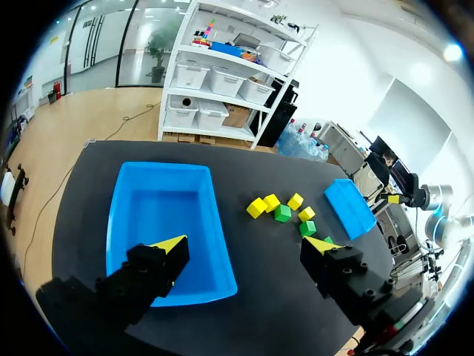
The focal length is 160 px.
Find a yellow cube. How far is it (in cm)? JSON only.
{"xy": [257, 207], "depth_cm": 33.1}
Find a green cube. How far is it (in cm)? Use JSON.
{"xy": [282, 211], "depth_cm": 35.5}
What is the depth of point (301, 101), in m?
1.966
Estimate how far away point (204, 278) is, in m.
0.216
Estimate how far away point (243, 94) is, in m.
1.408
